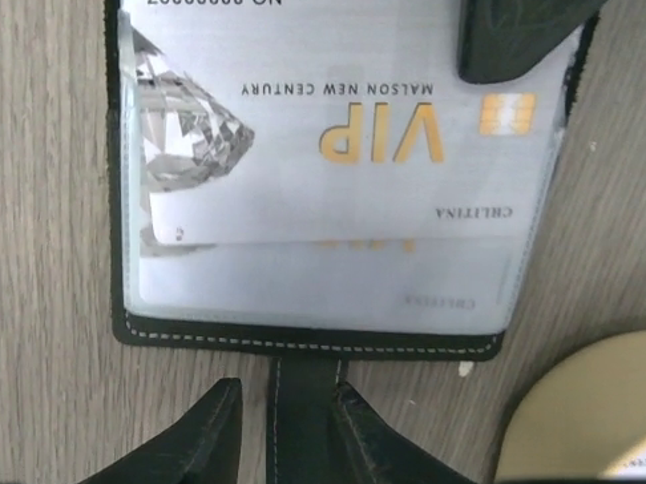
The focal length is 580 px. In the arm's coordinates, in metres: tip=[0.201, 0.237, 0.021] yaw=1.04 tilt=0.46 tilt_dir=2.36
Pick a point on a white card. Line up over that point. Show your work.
White card: at (324, 136)
Going straight down, the gripper lands at: (278, 383)
Error right in the picture ≈ 0.010 m
Error up in the picture ≈ 0.065 m
Picture right, in the arm's axes = (cos(yaw), sin(yaw)) = (cos(1.04), sin(1.04)) = (0.506, 0.862)
Picture up, in the arm's axes = (-sin(yaw), cos(yaw)) = (-0.862, 0.506)
Move = error right × picture right + error up × picture up = 0.010 × (0.506, 0.862) + 0.065 × (-0.862, 0.506) = (-0.051, 0.042) m
Target = tip + move = (0.201, 0.237) + (-0.051, 0.042) = (0.150, 0.279) m
Distance to move = √((-0.051)² + 0.042²) = 0.066 m
Lined up to begin with (within 0.02 m)? 0.066 ≥ 0.02, so no
